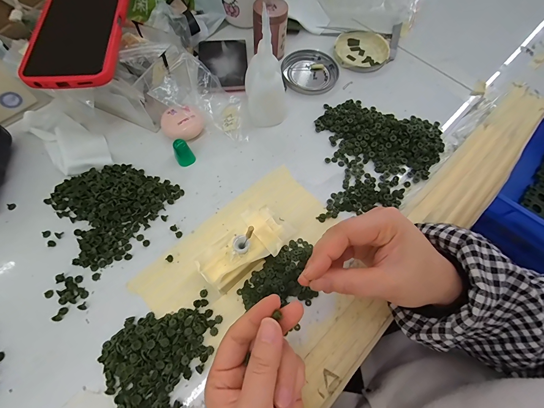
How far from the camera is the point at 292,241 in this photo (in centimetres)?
27.7

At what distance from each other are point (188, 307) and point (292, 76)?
32.3cm

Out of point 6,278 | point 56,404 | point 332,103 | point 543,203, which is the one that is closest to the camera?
point 56,404

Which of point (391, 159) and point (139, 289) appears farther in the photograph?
point (391, 159)

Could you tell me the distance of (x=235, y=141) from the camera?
12.60 inches

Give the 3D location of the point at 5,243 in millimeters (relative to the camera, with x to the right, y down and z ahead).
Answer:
(-267, 40, 267)

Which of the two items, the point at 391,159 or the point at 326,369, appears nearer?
the point at 326,369

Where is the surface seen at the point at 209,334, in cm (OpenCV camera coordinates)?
(-5.6, 11.8, 24.0)

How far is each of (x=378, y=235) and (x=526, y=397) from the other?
16.8 centimetres

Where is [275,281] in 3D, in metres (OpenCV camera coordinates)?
(0.004, 0.074, 0.256)

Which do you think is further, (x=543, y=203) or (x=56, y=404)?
(x=543, y=203)

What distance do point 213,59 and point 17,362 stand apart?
0.396 m

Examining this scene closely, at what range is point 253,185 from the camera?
0.302 metres

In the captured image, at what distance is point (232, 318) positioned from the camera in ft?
0.805

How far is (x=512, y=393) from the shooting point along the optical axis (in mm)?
211

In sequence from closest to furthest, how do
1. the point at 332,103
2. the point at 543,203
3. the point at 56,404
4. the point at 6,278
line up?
the point at 56,404 < the point at 6,278 < the point at 332,103 < the point at 543,203

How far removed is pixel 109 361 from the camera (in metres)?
0.222

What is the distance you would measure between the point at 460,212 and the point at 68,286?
16.05 inches

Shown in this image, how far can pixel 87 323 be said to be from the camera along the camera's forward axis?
9.43 inches

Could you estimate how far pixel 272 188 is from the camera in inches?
11.86

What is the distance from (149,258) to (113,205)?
0.216 ft

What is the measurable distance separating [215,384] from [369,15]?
0.530 metres

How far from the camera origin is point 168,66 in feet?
0.990
